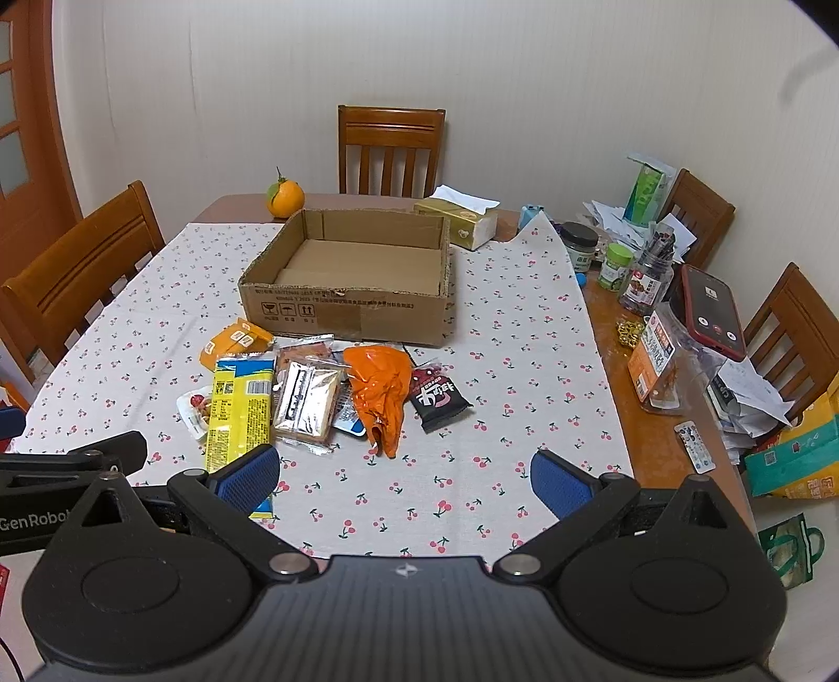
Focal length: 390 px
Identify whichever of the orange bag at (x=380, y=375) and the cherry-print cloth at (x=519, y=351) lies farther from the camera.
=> The cherry-print cloth.
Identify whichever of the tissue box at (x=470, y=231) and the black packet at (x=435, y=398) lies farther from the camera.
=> The tissue box.
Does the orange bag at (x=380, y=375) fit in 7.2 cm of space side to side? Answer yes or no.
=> Yes.
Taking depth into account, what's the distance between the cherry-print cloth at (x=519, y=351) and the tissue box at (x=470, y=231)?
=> Around 26.5 cm.
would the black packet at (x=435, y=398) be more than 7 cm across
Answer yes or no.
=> No.
